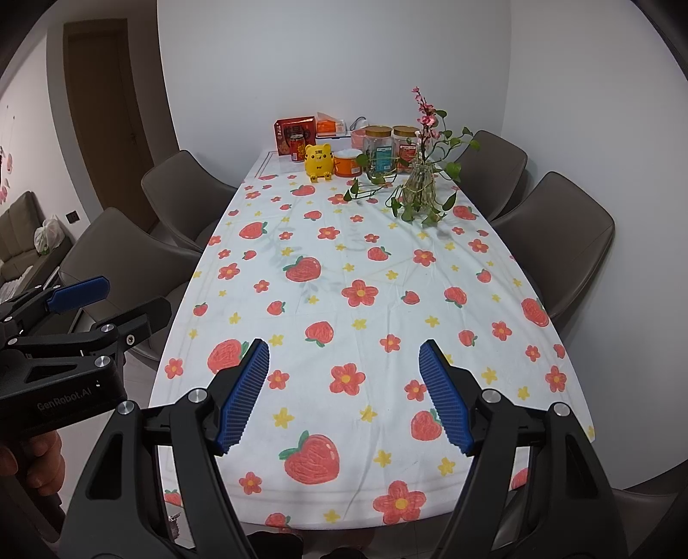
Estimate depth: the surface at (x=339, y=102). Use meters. Maybe 1.055 m.
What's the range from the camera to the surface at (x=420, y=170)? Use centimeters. Approximately 64.3 cm.
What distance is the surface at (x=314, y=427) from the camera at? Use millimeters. Somewhere near 336 mm.
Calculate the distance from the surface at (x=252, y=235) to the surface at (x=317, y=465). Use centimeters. Looks like 56.3 cm.
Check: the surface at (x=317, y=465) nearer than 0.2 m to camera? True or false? False.
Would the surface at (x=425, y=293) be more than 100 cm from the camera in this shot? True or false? False.
